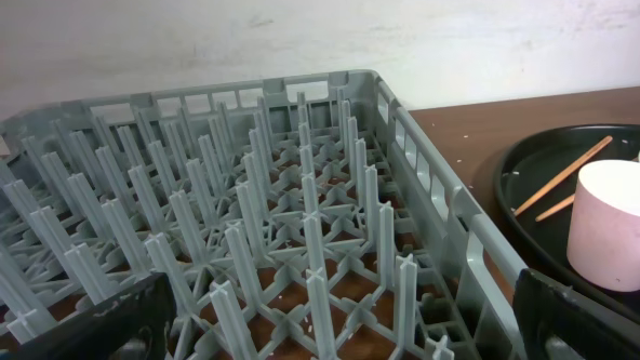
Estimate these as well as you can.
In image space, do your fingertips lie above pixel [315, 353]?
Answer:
yes
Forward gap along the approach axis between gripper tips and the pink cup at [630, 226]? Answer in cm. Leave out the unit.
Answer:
12.4
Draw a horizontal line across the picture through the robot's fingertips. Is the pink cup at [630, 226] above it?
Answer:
yes
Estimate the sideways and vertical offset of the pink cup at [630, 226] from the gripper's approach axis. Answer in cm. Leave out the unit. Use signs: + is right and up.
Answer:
+19.4, -6.8
